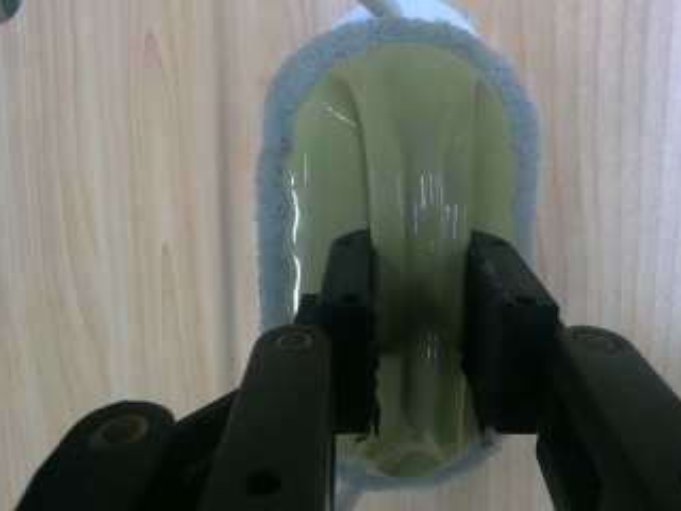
<question>Farther one, the spot at pixel column 392, row 297 or the spot at pixel column 109, row 369?</question>
<answer>spot at pixel column 109, row 369</answer>
<question>Does this frame include the pale wooden table?</question>
<answer>yep</answer>
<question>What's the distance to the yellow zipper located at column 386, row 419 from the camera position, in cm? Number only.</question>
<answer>not in frame</answer>
